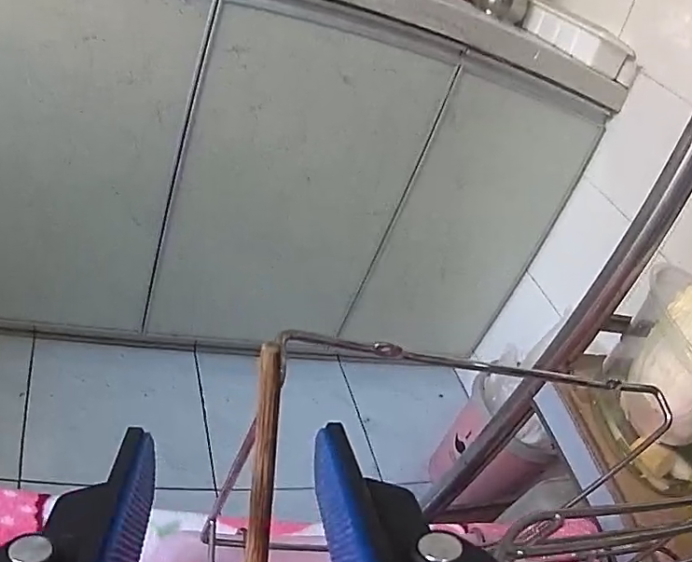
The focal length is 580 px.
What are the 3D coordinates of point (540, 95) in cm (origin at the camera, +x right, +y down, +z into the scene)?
(35.8, -32.8, 95.4)

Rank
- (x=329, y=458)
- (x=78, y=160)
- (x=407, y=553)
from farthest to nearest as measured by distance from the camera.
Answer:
(x=78, y=160) → (x=329, y=458) → (x=407, y=553)

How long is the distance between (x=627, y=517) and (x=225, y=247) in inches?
29.49

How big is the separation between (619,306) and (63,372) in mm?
919

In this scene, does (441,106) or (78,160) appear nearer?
(78,160)

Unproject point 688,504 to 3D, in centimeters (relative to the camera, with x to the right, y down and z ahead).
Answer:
(38.4, 23.1, 50.9)

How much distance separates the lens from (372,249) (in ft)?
3.509

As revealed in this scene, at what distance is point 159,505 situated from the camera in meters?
0.844

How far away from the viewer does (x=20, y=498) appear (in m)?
0.301

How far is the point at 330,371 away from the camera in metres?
1.251

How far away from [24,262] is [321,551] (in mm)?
774

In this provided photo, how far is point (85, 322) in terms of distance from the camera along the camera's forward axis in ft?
3.228

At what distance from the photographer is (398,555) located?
8.0 cm

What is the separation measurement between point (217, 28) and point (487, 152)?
20.49 inches

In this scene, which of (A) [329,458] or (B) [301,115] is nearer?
(A) [329,458]

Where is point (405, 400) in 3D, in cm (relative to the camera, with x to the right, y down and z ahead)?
(13.8, 26.7, 127.7)

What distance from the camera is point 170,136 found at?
80.6 cm

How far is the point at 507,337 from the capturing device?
4.168 feet

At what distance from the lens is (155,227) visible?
35.42 inches

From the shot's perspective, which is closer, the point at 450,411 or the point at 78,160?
the point at 78,160

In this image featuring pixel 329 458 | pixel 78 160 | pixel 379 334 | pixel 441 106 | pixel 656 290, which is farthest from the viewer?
pixel 379 334

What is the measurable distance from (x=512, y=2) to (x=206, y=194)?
2.486 feet

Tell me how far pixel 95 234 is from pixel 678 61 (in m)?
1.088
